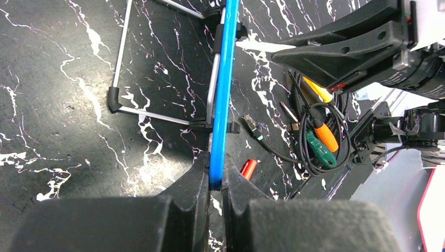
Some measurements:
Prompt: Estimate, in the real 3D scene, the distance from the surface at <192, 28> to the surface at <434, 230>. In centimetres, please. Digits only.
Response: 91.7

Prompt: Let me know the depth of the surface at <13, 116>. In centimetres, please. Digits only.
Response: 21.0

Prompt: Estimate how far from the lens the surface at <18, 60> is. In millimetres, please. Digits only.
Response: 213

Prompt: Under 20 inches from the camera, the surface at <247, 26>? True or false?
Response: true

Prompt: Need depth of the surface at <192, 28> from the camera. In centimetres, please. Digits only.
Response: 31.2

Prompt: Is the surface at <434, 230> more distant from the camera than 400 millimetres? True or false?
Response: true

